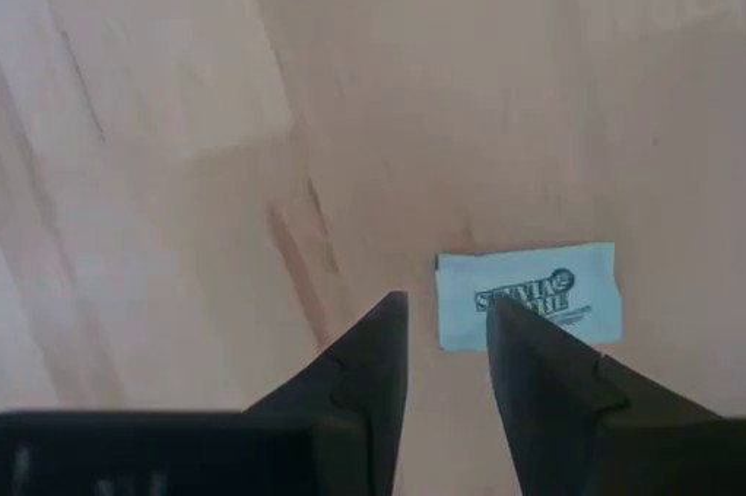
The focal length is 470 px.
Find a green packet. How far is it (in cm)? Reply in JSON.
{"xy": [558, 279], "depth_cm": 14.9}
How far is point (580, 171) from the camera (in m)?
0.143
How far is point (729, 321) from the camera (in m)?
0.146
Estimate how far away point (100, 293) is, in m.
0.166
